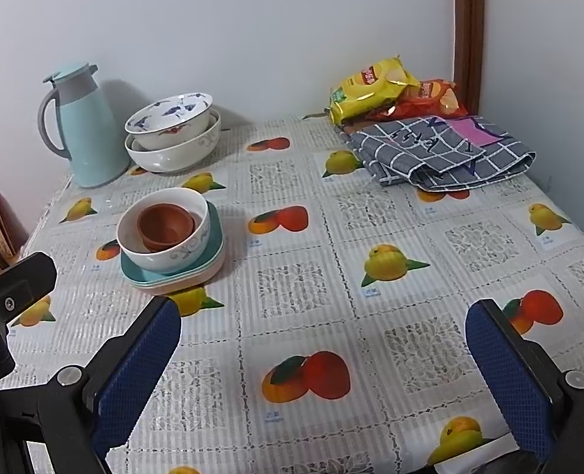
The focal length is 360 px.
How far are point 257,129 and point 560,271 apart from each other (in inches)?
24.59

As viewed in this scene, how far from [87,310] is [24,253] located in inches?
9.72

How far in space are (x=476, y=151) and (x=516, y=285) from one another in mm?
259

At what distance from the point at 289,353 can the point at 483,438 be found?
0.208 meters

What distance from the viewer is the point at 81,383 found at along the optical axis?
73mm

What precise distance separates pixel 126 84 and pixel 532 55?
2.769 ft

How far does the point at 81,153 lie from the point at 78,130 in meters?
0.047

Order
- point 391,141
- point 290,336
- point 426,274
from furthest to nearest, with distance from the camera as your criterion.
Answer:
point 391,141 > point 426,274 > point 290,336

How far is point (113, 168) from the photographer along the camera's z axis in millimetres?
666

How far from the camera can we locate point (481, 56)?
695 mm

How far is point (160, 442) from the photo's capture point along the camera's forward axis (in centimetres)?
29.0

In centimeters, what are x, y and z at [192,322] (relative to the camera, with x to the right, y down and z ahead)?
(-11.3, 9.8, 39.4)

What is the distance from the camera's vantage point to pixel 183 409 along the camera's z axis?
0.316 m

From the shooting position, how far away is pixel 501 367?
85mm

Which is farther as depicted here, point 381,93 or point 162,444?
point 381,93

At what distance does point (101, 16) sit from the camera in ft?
1.893

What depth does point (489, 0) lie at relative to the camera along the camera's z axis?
58.8 cm

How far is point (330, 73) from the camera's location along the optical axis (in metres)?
0.742

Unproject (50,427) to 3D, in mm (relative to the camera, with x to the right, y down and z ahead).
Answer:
(-52, 42, 57)

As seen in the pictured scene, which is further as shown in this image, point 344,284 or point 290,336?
point 344,284

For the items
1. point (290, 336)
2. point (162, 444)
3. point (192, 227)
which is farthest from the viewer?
point (192, 227)

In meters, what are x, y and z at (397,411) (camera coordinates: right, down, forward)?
(0.090, 0.159, 0.290)
